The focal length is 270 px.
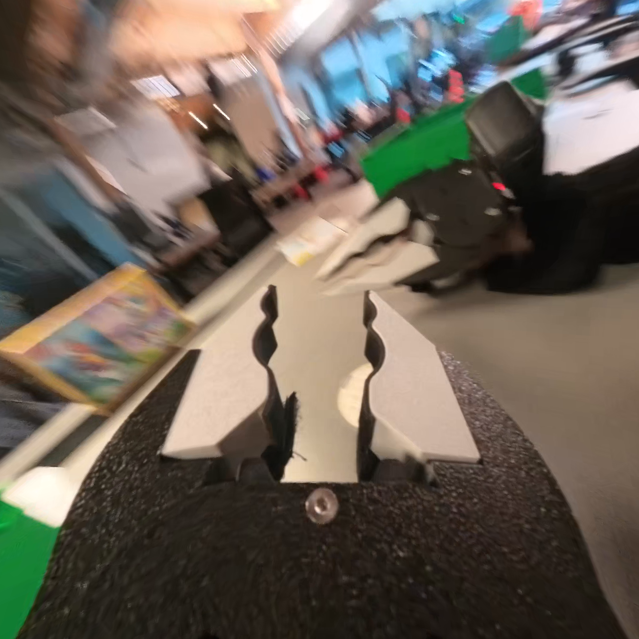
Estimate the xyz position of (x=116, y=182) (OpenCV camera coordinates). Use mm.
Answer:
(-3519, -2380, 4659)

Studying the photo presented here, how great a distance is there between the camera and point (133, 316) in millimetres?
429

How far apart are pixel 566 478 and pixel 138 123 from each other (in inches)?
259.97

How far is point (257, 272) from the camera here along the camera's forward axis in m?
0.640

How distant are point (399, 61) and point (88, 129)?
16.728 feet

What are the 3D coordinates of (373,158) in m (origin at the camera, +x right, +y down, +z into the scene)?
(0.114, -0.339, 0.565)

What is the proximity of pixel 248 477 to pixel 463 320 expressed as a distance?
0.770ft

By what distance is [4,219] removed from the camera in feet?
13.579

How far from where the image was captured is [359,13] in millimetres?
4647

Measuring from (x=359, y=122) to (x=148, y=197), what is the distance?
396.7 cm

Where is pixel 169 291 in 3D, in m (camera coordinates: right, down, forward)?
(-1.969, -0.366, 3.529)

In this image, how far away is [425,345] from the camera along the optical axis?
9.5cm

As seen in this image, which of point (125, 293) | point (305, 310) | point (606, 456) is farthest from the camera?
point (125, 293)

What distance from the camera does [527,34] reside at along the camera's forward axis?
8.680 ft

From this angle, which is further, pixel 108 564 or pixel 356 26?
pixel 356 26

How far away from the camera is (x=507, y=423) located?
2.71 inches

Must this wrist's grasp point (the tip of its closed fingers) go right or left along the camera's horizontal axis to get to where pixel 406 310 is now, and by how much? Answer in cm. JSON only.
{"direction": "right", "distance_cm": 9.2}

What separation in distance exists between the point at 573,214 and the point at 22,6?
454.1 cm

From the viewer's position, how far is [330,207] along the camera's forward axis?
2.684 ft

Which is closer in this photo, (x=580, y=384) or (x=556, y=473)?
(x=556, y=473)

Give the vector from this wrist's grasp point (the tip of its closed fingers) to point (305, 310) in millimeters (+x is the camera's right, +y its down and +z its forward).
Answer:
(-20, 2, 236)

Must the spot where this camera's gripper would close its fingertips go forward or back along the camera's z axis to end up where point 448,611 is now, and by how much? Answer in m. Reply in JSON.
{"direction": "back", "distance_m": 0.114}

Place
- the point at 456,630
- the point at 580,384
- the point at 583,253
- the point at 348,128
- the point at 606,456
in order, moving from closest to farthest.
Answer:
the point at 456,630 → the point at 606,456 → the point at 580,384 → the point at 583,253 → the point at 348,128

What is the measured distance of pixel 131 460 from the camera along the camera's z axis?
60 mm

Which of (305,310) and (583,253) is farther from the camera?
(305,310)

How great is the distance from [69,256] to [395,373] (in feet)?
21.777

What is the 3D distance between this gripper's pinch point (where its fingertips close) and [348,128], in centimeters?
502.0
